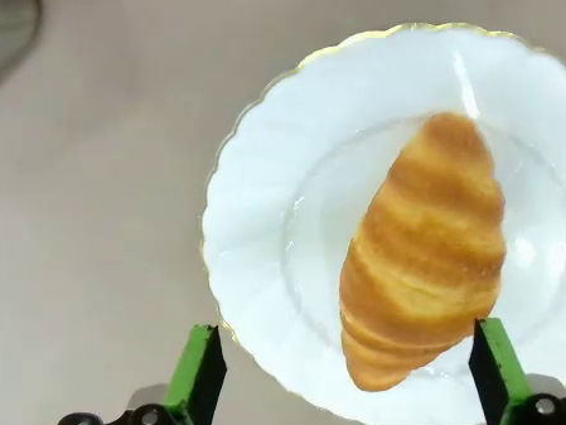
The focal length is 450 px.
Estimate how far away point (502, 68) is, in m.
0.161
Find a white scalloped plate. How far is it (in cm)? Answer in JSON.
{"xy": [306, 155], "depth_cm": 19.3}
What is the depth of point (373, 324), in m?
0.182
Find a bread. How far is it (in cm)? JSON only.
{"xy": [421, 267], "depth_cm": 16.7}
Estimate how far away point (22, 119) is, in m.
0.224
